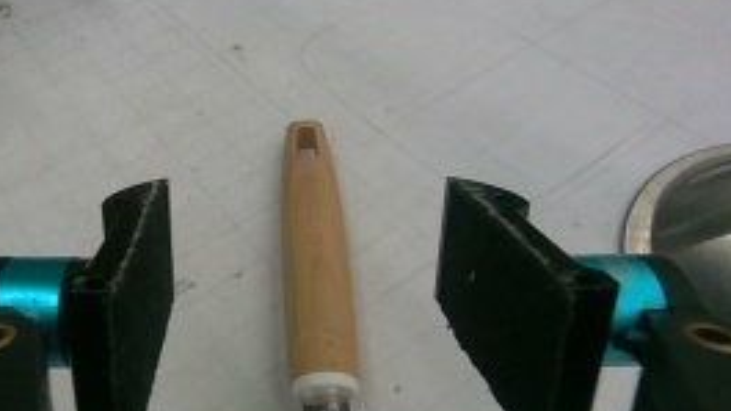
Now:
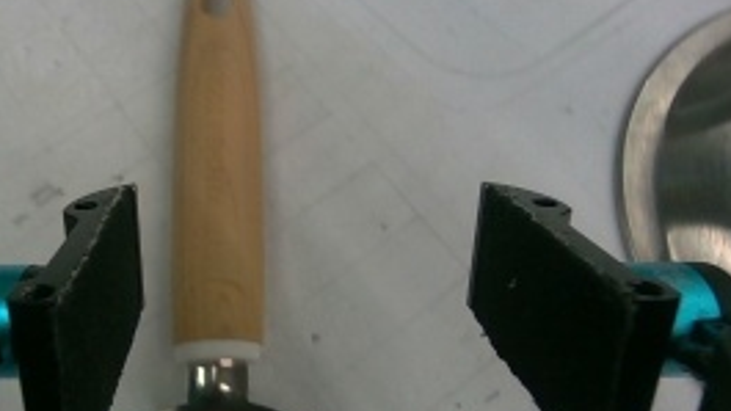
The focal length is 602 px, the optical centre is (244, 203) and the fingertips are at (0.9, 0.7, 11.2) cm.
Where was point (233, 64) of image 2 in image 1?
[324, 191]
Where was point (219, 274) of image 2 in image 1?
[325, 326]
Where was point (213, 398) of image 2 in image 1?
out of view
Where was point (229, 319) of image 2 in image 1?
[334, 357]
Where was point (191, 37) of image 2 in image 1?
[291, 176]
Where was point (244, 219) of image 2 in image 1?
[340, 290]
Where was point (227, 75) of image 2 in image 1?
[320, 197]
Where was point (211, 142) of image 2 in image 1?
[312, 240]
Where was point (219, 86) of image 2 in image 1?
[315, 204]
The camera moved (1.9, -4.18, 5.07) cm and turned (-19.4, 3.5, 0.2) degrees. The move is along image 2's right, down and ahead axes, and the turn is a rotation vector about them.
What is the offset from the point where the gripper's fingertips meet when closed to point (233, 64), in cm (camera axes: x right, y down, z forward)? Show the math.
In image 1: (324, 191)
Lens distortion: small
With the camera's turn undone = (324, 191) rotated by (19.4, -3.5, -0.2) degrees = (290, -22)
Disparity in y = -22 - 64 = -86 px
Pixels from centre = -22 - 203 = -225 px
Depth = (focal length * move down - pixels from centre * move ahead) / disparity = (602 * (-4.18) - (-225) * 5.07) / (-86) = (-2516.36 - (-1140.75)) / (-86) = -1375.61 / (-86) = 16.0 cm
Right of the camera = (x - centre x) * depth / focal length = (233 - 244) * 16.0 / 602 = -0.3 cm
Down from the camera = (y - centre y) * depth / focal length = (64 - 203) * 16.0 / 602 = -3.7 cm
From the fingertips = (right, down, depth) - fingertips = (-0.3, -3.7, 16.0) - (0.9, 0.7, 11.2) = (-1.2, -4.4, 4.8) cm
Between the fingers? no
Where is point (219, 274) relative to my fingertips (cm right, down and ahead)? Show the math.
In image 1: (325, 326)
Lens distortion: small
With the camera's turn undone = (325, 326) rotated by (19.4, -3.5, -0.2) degrees = (287, 120)
Disparity in y = 120 - 274 = -154 px
Pixels from centre = 120 - 203 = -83 px
Depth = (focal length * move down - pixels from centre * move ahead) / disparity = (602 * (-4.18) - (-83) * 5.07) / (-154) = (-2516.36 - (-420.81)) / (-154) = -2095.55 / (-154) = 13.6 cm
Right of the camera = (x - centre x) * depth / focal length = (219 - 244) * 13.6 / 602 = -0.6 cm
Down from the camera = (y - centre y) * depth / focal length = (274 - 203) * 13.6 / 602 = 1.6 cm
From the fingertips = (right, down, depth) - fingertips = (-0.6, 1.6, 13.6) - (0.9, 0.7, 11.2) = (-1.5, 0.9, 2.4) cm
Between the fingers? no
